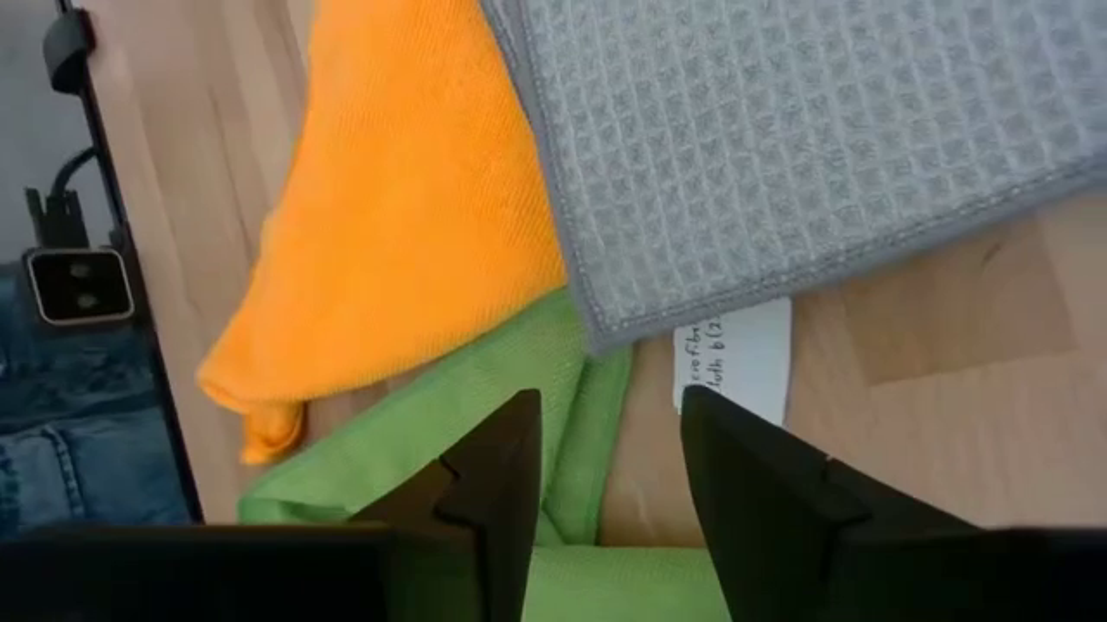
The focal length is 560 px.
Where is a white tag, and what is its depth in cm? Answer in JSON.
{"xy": [732, 356], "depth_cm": 17.7}
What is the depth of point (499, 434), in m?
0.083
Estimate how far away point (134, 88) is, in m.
0.329
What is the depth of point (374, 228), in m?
0.222
